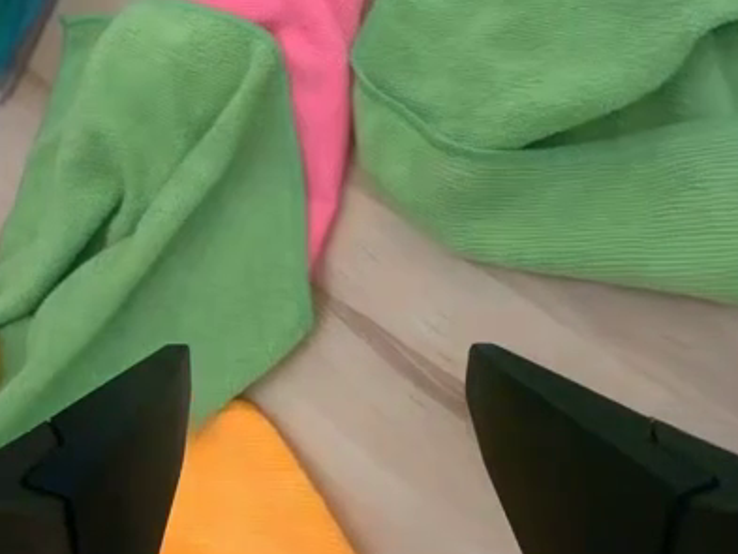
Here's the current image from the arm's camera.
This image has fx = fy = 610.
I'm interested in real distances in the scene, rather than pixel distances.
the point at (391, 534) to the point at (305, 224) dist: 138 millimeters
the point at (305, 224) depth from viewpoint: 277 millimeters
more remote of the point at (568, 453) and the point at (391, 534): the point at (391, 534)
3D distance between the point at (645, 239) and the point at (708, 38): 74 millimeters
